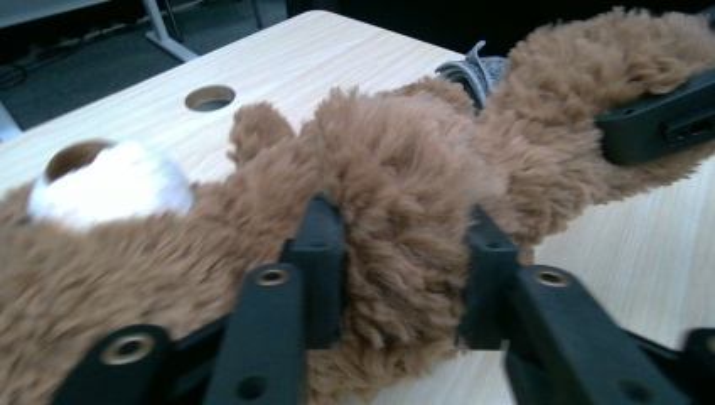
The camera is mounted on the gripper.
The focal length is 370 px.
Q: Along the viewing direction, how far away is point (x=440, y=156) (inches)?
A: I'd say 3.6 in.
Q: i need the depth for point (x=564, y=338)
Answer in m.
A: I'd say 0.055 m.
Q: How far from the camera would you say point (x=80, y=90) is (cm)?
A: I'd say 157.3 cm.
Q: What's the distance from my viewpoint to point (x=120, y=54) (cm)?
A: Point (x=120, y=54) sits about 180.7 cm away.
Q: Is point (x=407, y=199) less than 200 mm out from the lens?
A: Yes
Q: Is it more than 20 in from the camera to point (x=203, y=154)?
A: No
